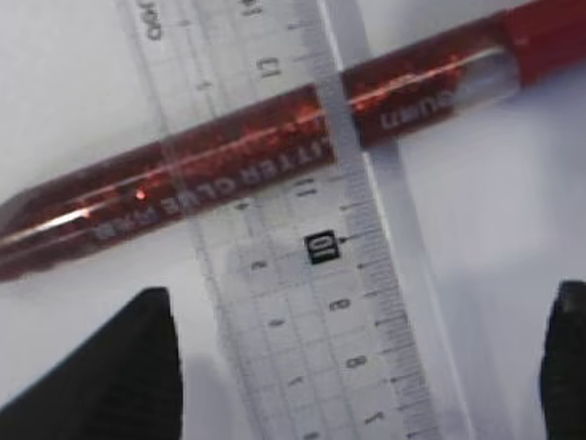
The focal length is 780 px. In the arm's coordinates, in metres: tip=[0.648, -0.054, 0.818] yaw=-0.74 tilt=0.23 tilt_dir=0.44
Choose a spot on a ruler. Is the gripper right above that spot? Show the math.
Ruler: at (317, 251)
Where the gripper would land: (354, 281)
Gap right in the image ≈ -0.006 m
Gap up in the image ≈ 0.005 m
Image right, in the arm's axes = (cos(yaw), sin(yaw)) = (cos(-0.74), sin(-0.74)) = (0.738, -0.674)
Image up, in the arm's axes = (-sin(yaw), cos(yaw)) = (0.674, 0.738)
Move = gap right · image right + gap up · image up = -0.006 · (0.738, -0.674) + 0.005 · (0.674, 0.738) = (-0.001, 0.008) m
New position = tip + move = (0.648, -0.054) + (-0.001, 0.008) = (0.647, -0.046) m
Length of the move = √((-0.001)² + 0.008²) = 0.008 m
Lined up (within 0.02 m)? 0.008 < 0.02, so yes
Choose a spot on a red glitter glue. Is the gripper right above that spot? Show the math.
Red glitter glue: at (411, 86)
Where the gripper would land: (354, 281)
Gap right in the image ≈ 0.010 m
Gap up in the image ≈ 0.032 m
Image right, in the arm's axes = (cos(yaw), sin(yaw)) = (cos(-0.74), sin(-0.74)) = (0.738, -0.674)
Image up, in the arm's axes = (-sin(yaw), cos(yaw)) = (0.674, 0.738)
Move = gap right · image right + gap up · image up = 0.010 · (0.738, -0.674) + 0.032 · (0.674, 0.738) = (0.029, 0.017) m
New position = tip + move = (0.648, -0.054) + (0.029, 0.017) = (0.677, -0.037) m
Length of the move = √(0.029² + 0.017²) = 0.034 m
Lined up (within 0.02 m)? 0.034 ≥ 0.02, so no
